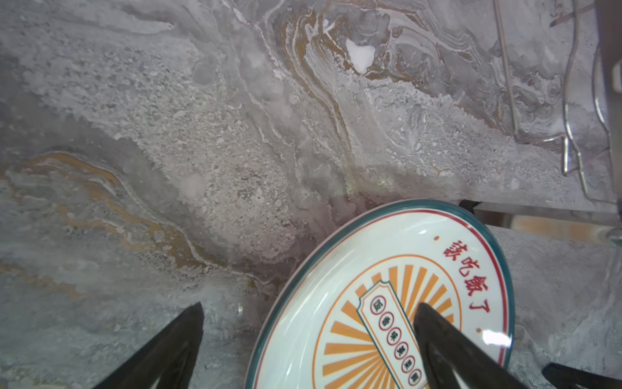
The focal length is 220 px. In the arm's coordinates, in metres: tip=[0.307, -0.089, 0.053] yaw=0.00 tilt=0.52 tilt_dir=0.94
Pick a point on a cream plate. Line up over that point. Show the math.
Cream plate: pixel (415, 252)
Spot straight below the gripper: (298, 295)
Offset right in the image ≈ 0.083 m
Offset up in the image ≈ 0.009 m
Image right, in the arm's axes = (cos(yaw), sin(yaw)) = (cos(0.00), sin(0.00)) = (1.000, 0.000)
Image up, in the arm's axes = (-sin(yaw), cos(yaw)) = (0.000, 1.000)
Move = offset right · image right + offset up · image up = 0.083 · (1.000, 0.000) + 0.009 · (0.000, 1.000) = (0.083, 0.009) m
New position = tip + move = (0.307, -0.089) + (0.083, 0.009) = (0.390, -0.080) m
Length of the move = √(0.083² + 0.009²) = 0.083 m
Already lined up (within 0.02 m)? 0.083 ≥ 0.02, so no
